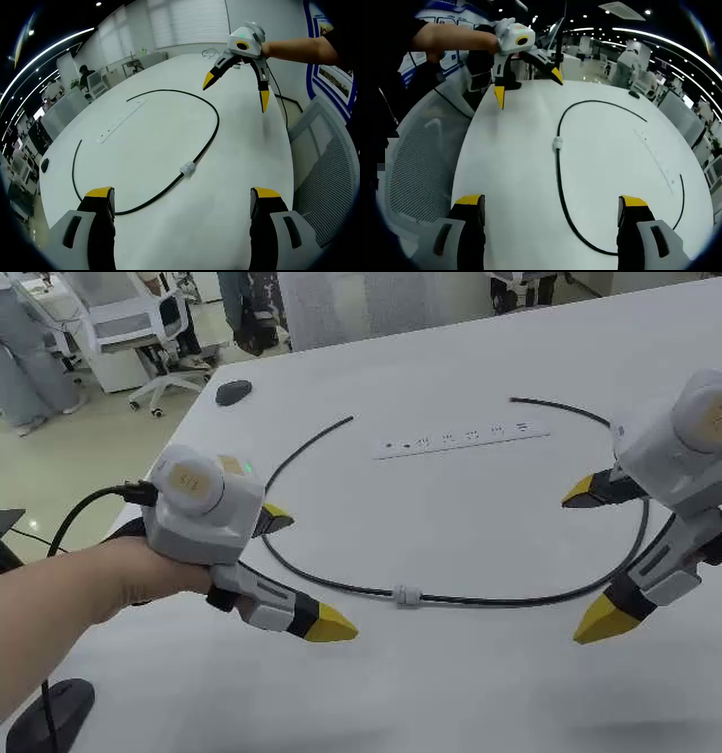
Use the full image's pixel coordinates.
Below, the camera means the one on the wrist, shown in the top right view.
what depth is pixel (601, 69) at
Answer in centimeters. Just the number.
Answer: 384.4
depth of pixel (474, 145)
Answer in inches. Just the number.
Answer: 10.3
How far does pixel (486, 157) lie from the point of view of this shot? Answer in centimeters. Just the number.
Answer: 24.3
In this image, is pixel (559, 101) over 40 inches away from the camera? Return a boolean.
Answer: False
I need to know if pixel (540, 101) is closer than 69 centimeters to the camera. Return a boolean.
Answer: True
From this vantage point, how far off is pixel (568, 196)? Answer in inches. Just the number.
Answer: 7.9
